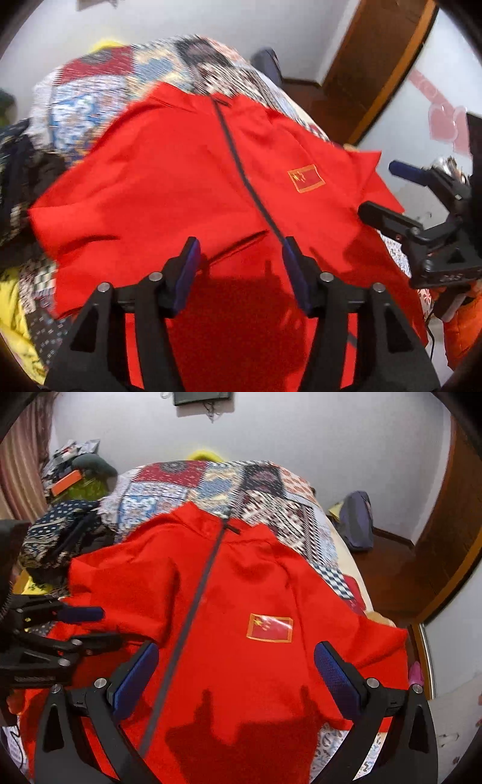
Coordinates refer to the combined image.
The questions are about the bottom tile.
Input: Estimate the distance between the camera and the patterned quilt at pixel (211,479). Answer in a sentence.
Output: It's about 56.3 centimetres away.
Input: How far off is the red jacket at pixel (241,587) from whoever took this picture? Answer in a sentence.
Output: It's about 28.2 centimetres away.
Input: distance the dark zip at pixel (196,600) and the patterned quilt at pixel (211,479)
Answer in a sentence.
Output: They're about 50.5 centimetres apart.
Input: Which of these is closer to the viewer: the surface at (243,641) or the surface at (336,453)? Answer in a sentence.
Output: It looks like the surface at (243,641) is nearer.
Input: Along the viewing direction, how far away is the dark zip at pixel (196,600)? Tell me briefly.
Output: Somewhere near 26.1 centimetres.
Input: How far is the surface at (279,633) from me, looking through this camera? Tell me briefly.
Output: Roughly 24.0 centimetres from the viewpoint.
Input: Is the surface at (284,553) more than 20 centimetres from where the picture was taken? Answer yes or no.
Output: Yes.
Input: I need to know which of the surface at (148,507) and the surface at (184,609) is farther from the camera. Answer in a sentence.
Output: My answer is the surface at (148,507).
